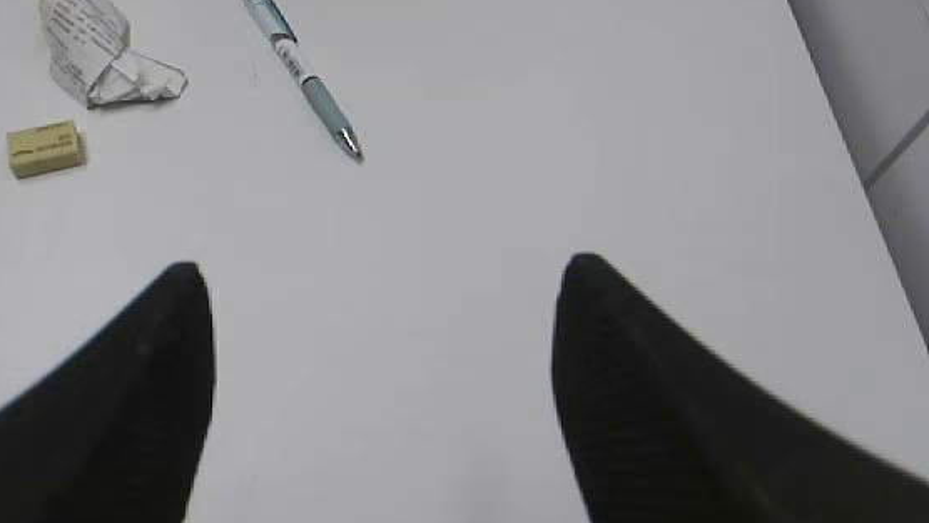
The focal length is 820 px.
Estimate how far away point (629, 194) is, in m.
0.42
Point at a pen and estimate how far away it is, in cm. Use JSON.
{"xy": [258, 4], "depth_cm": 47.8}
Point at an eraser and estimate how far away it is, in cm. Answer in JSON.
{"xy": [50, 147], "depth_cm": 39.8}
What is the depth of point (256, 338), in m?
0.36
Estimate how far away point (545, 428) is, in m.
0.34
